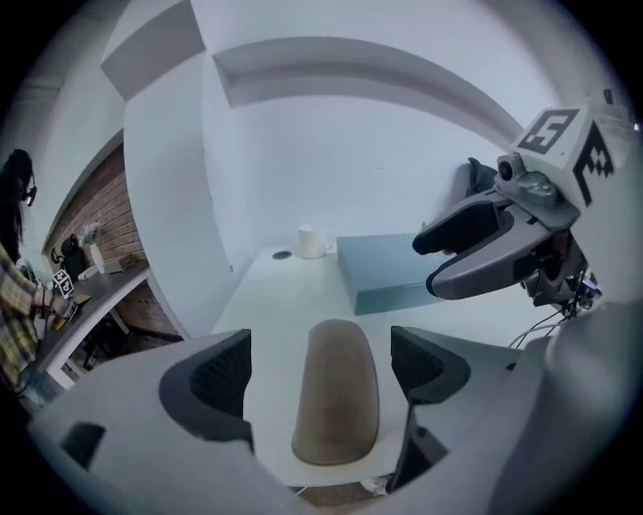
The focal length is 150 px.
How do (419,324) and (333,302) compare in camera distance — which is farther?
(333,302)

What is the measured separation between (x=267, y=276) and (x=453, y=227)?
1.315 feet

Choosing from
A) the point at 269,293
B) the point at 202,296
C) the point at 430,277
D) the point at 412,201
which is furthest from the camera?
the point at 412,201

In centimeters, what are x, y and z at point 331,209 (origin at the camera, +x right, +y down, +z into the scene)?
(3.6, -18.5, 59.1)

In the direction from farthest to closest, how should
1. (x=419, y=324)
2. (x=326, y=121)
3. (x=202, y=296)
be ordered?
(x=202, y=296), (x=326, y=121), (x=419, y=324)

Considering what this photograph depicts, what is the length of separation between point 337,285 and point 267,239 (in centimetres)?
40.2

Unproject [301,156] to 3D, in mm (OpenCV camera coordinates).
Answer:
(-75, -367, 497)

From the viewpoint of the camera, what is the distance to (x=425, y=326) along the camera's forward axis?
0.217 metres

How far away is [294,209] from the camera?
1.898 feet

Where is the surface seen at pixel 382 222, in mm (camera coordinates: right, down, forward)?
(264, -145, 630)

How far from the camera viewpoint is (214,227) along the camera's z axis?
39.3 cm

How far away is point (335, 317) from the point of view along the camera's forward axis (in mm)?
259

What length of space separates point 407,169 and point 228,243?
74.7 centimetres

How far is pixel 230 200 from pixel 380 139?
606 millimetres

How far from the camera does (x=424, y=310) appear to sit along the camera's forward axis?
250 millimetres

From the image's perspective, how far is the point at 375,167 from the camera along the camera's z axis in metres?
0.532

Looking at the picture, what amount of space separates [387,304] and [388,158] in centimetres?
56.8

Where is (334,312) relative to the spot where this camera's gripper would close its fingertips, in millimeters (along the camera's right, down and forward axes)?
(14, 52, 161)

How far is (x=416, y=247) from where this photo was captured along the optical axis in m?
0.152

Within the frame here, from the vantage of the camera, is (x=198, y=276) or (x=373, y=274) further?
(x=198, y=276)

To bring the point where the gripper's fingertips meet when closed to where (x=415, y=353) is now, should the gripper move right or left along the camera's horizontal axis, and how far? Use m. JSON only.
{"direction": "right", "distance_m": 0.032}

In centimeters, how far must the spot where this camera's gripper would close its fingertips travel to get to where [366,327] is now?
15.6

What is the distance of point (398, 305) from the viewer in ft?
0.834

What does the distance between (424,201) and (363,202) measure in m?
0.308

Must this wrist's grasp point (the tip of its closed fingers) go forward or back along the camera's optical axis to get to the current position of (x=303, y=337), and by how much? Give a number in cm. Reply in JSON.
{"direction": "forward", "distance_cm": 11.4}

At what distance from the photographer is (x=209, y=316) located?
0.547 meters

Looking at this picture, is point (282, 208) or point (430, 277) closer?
point (430, 277)
